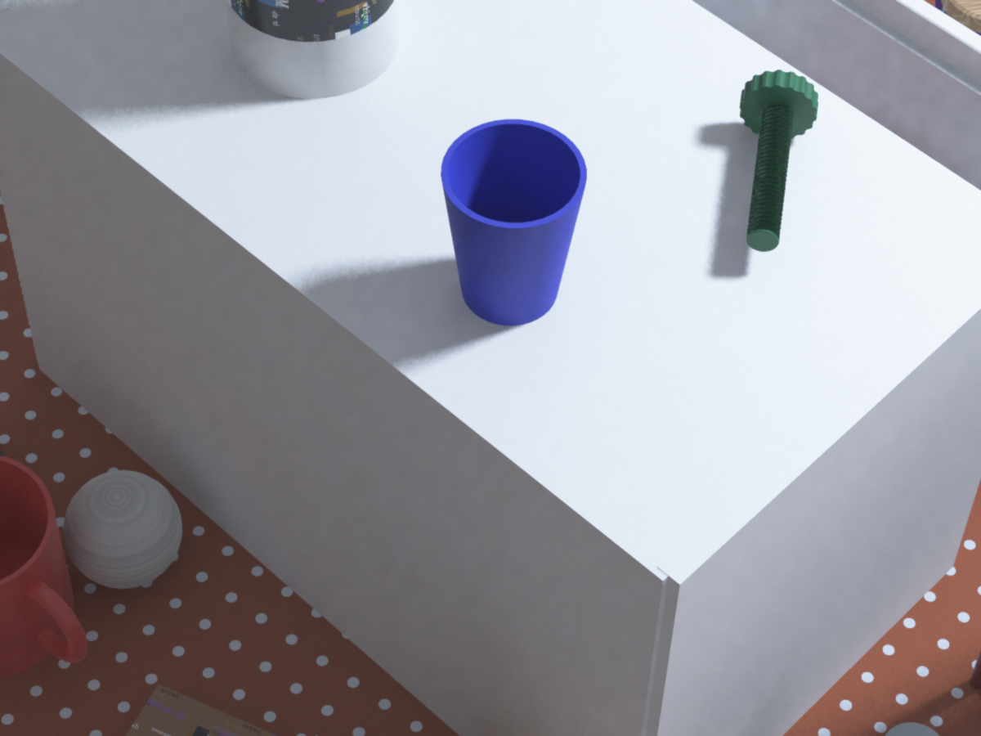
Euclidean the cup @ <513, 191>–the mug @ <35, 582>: 14.2 inches
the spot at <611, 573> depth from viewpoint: 42.1 inches
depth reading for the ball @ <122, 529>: 52.2 inches
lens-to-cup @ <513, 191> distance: 44.0 inches
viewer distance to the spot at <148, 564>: 52.6 inches
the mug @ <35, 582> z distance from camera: 50.5 inches
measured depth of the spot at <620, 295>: 44.6 inches
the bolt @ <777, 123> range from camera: 46.0 inches
